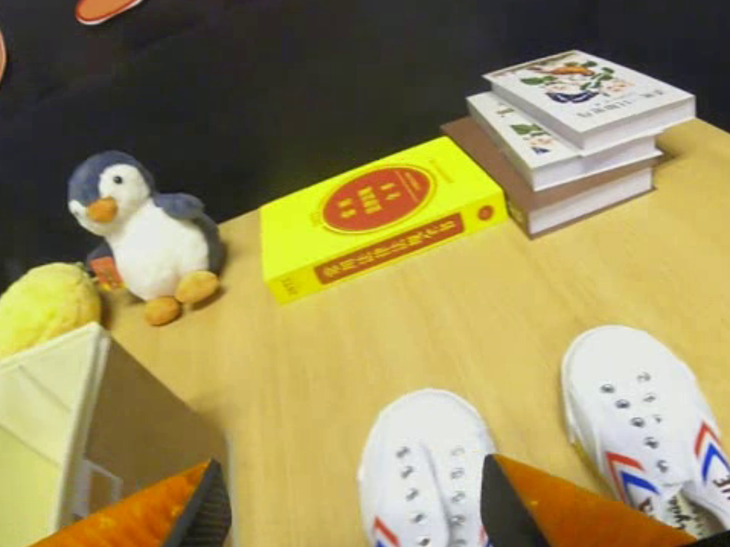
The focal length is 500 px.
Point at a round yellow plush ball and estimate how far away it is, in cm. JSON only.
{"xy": [49, 303], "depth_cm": 53.6}
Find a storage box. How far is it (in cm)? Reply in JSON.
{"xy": [96, 422], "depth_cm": 24.5}
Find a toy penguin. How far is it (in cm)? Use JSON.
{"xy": [165, 239], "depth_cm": 56.2}
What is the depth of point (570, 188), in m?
0.474
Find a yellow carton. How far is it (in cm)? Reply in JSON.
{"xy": [409, 201], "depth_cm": 55.1}
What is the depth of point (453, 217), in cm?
51.9
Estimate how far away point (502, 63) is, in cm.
71.5
